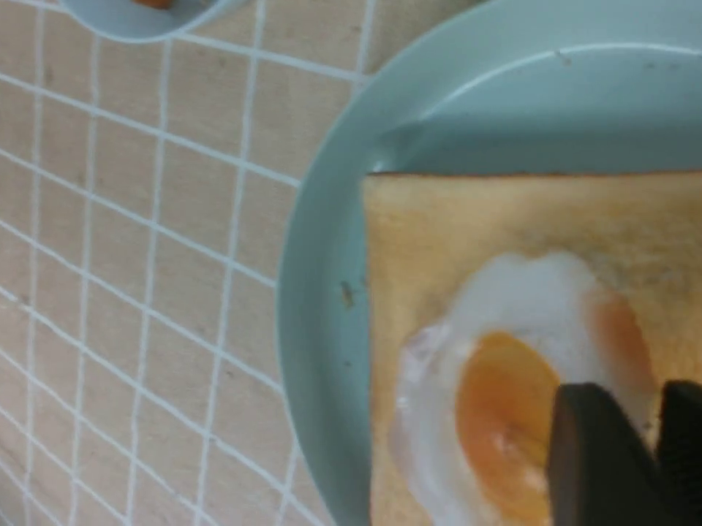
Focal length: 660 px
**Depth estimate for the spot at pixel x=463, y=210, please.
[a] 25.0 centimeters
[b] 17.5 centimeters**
b

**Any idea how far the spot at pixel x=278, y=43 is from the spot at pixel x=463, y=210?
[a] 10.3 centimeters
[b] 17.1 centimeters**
a

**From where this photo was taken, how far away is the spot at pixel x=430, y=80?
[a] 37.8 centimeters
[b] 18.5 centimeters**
b

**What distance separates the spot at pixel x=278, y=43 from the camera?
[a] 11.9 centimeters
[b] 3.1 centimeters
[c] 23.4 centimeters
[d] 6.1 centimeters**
c

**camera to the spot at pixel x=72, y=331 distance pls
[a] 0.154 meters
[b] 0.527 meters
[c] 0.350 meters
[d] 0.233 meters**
c

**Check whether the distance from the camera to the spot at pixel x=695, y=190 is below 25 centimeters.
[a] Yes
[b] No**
a

